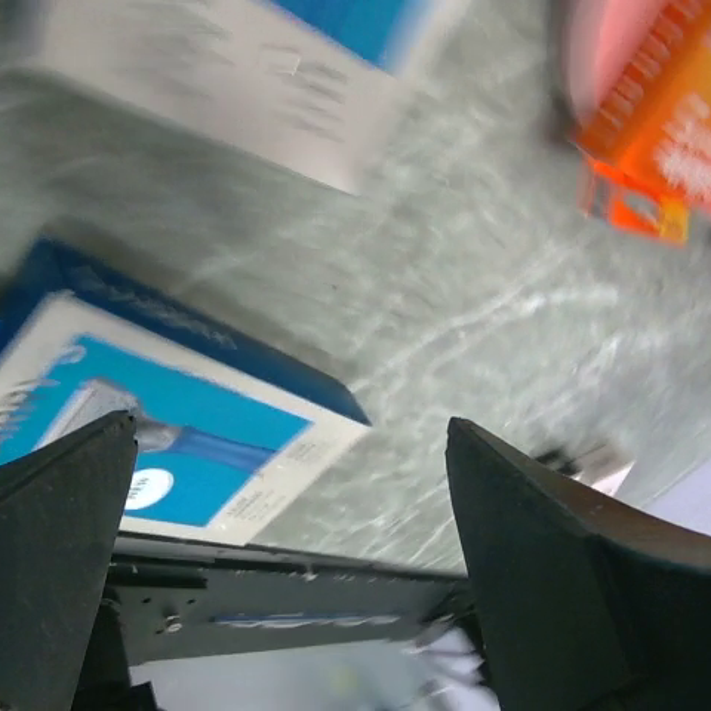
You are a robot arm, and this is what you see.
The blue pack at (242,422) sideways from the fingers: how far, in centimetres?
2.9 centimetres left, more or less.

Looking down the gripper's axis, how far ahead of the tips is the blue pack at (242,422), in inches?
2.7 inches or so.

